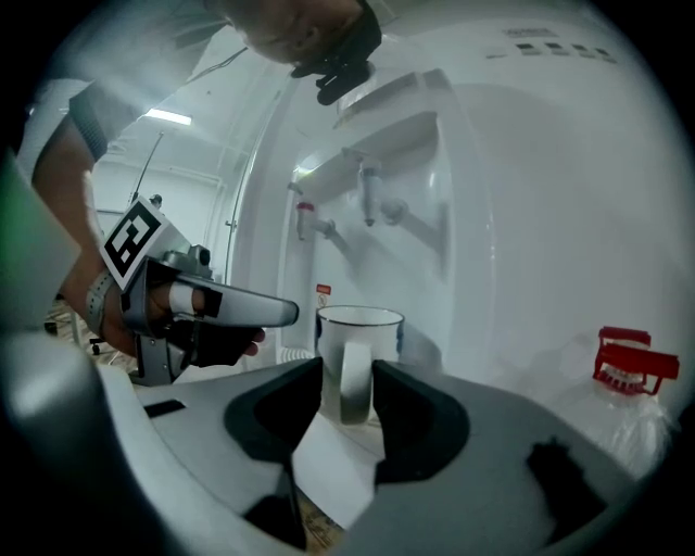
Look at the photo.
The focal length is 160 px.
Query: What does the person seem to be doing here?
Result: Handling a mug at a dispenser with hand-held grippers
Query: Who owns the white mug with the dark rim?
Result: The photo doesn't show who owns the mug, so I can't tell.
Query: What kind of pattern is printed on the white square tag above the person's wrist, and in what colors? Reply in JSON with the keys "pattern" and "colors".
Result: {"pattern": "blocky square marker", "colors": ["black", "white"]}
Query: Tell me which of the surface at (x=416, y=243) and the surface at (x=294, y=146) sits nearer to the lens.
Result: surface at (x=416, y=243)
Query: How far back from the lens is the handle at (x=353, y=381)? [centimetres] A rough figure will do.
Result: 8
